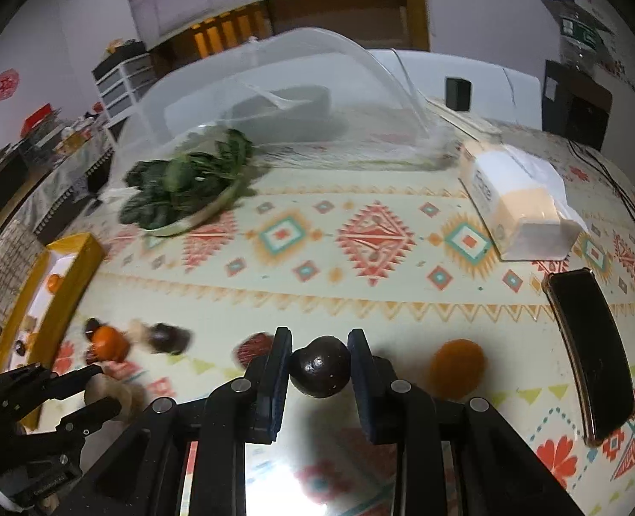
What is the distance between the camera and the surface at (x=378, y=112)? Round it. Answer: 0.30 m
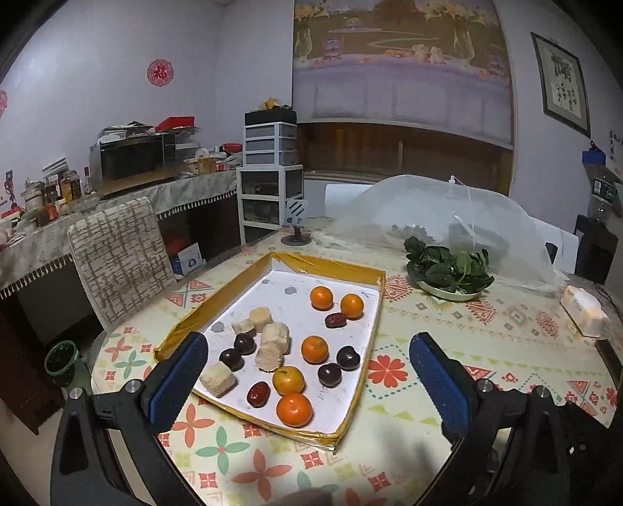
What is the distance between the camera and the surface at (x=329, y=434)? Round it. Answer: 0.16 m
